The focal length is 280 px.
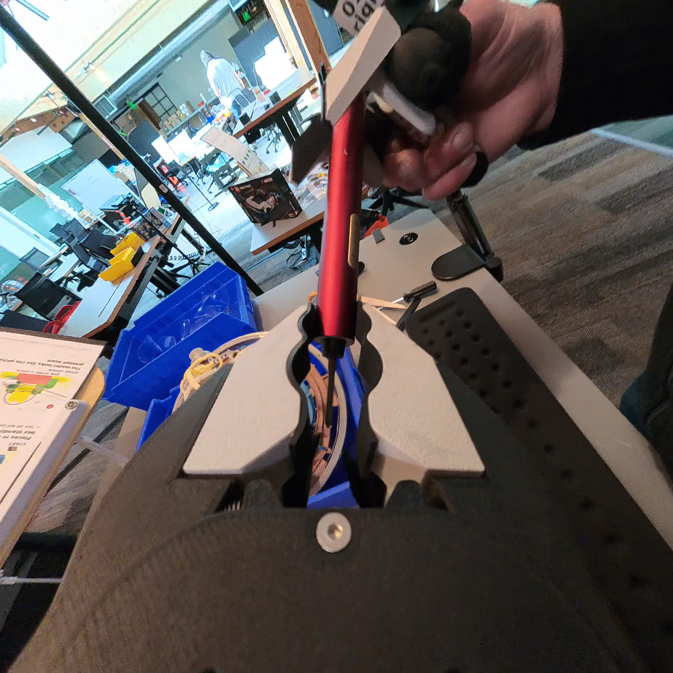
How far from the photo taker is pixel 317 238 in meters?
1.72

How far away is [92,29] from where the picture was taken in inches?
167.54

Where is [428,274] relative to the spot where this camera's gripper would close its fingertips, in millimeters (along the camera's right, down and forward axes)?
(147, -84, 301)

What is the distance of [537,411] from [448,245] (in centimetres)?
30.7

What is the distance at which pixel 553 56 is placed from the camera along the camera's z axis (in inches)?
7.38

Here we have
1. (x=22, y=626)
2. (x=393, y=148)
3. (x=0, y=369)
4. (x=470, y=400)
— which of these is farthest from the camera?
(x=22, y=626)

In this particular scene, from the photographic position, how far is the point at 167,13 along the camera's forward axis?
452.1cm

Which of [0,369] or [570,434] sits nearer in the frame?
[570,434]

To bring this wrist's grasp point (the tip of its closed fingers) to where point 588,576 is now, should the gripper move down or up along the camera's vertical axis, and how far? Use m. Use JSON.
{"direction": "down", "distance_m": 0.056}

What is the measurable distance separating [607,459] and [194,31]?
24.538ft

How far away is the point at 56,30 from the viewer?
417.0cm

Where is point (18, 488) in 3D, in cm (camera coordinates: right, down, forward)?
(-32.8, 15.7, 29.1)

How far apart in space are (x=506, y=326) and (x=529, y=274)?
1.43 m

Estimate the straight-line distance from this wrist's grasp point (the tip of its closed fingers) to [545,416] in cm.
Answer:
22.8

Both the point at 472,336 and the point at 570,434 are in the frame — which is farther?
the point at 472,336

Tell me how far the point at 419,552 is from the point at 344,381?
0.29 m

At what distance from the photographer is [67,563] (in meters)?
1.07

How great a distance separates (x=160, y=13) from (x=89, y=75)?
1567 millimetres

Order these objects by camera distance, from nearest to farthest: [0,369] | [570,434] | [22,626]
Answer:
[570,434] → [0,369] → [22,626]

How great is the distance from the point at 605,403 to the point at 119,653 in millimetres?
349

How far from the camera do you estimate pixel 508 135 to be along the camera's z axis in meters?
0.21

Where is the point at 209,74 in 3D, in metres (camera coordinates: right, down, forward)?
(-1.267, -2.609, 2.815)

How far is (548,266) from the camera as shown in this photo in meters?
1.46

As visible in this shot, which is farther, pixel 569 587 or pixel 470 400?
pixel 470 400

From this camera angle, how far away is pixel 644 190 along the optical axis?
1470mm

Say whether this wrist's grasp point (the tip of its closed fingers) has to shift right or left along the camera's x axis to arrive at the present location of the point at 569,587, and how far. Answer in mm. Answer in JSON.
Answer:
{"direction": "right", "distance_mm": 38}

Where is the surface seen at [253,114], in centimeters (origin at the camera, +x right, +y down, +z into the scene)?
(-69.7, -185.9, 236.4)
